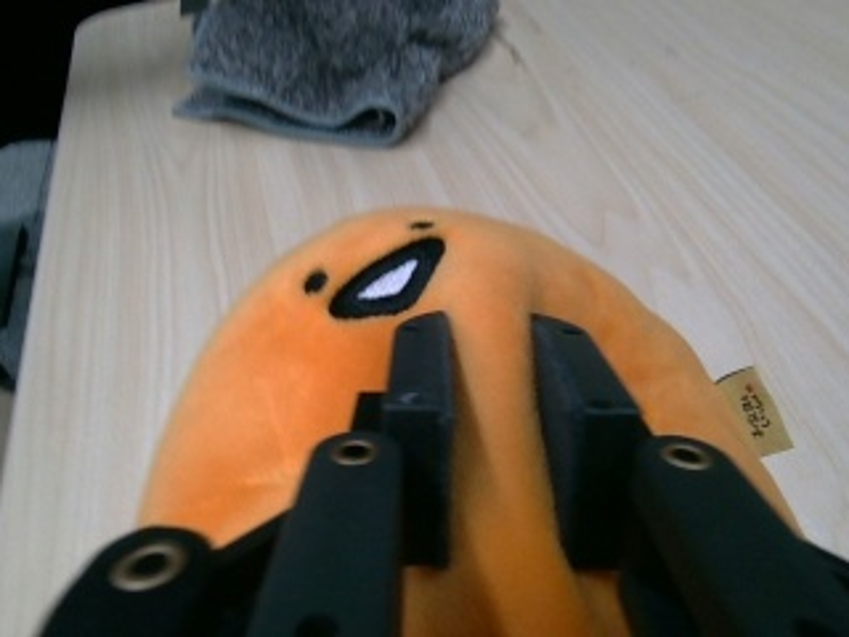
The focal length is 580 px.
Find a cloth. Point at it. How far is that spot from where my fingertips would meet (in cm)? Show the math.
Where the fingertips would meet: at (475, 352), depth: about 11.2 cm
Cloth: at (319, 70), depth: about 29.6 cm
Ahead = object depth - fingertip depth = 29.6 - 11.2 = 18.4 cm
Right of the fingertips: about -6.5 cm
Down from the fingertips: about -13.4 cm
Distance = sqrt(ahead^2 + right^2 + down^2) = sqrt(18.4^2 + (-6.5)^2 + (-13.4)^2) = 23.7 cm
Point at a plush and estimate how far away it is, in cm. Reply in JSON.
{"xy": [306, 349], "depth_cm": 12.2}
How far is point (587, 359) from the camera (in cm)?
8.7
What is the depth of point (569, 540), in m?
0.076
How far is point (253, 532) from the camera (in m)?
0.067
